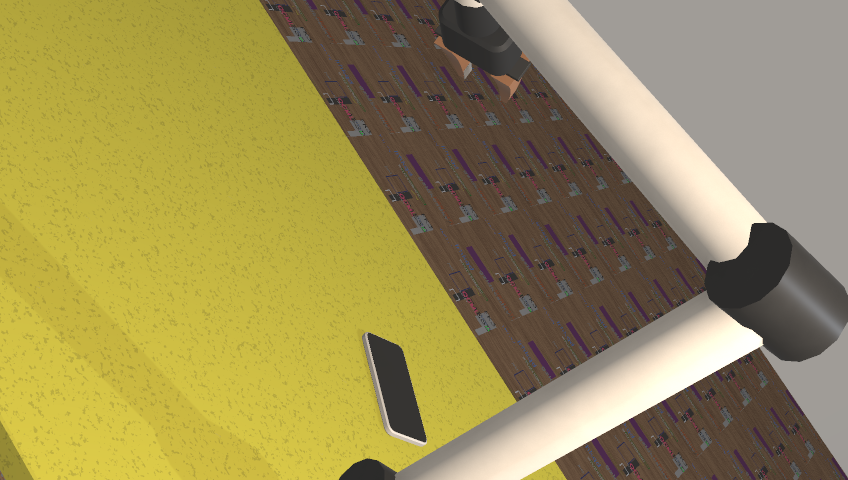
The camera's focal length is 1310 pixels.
The depth of the spot at [458, 293] is 3.76 metres.
The straight-line distance between the phone at [394, 390] and the spot at [458, 293] is 2.24 metres.
Measured from the camera, the phone at [394, 390] is 1.52 metres away.
The distance between the lens and the spot at [378, 403] is 1.49 metres.
Weighing the spot at [612, 171] against the spot at [137, 281] for camera distance, the nearer is the spot at [137, 281].
